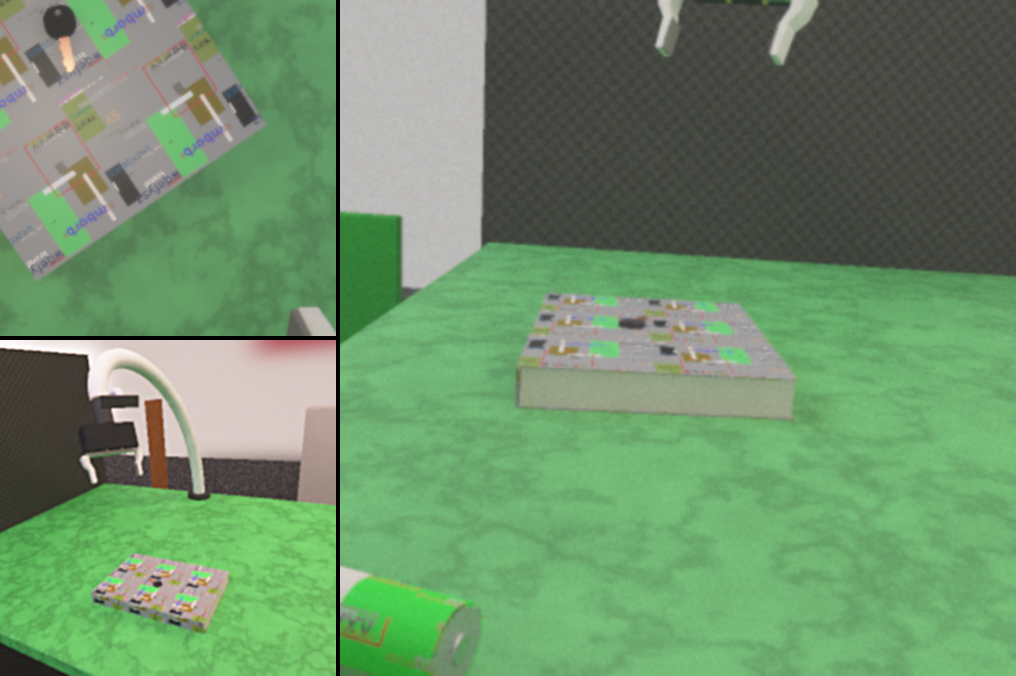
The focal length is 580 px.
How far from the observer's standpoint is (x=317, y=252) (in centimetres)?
39.4

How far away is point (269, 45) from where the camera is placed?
386 millimetres

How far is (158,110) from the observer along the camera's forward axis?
348mm

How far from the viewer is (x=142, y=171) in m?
0.35

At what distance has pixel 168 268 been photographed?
37.7cm

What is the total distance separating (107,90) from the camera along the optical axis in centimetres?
34.3

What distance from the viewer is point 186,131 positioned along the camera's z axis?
1.154 ft

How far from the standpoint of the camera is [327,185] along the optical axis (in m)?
0.39
